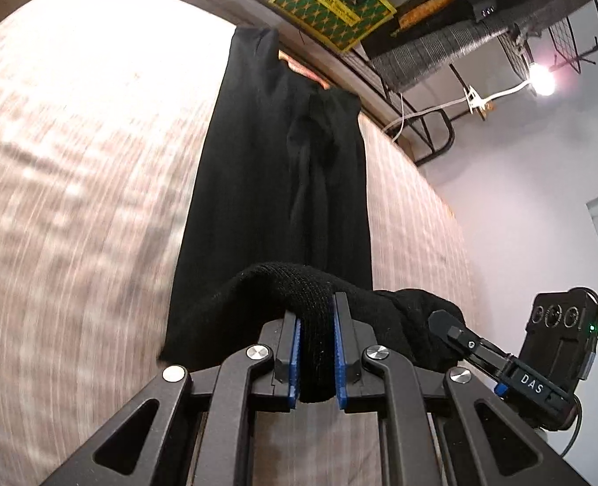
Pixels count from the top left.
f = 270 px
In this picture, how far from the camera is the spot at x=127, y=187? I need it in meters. 0.189 m from the camera.
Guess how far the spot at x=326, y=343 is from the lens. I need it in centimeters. Estimated at 10.9 cm.
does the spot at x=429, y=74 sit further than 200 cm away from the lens No.
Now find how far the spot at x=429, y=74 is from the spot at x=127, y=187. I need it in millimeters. My estimate is 933 mm.
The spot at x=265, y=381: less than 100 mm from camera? Yes.
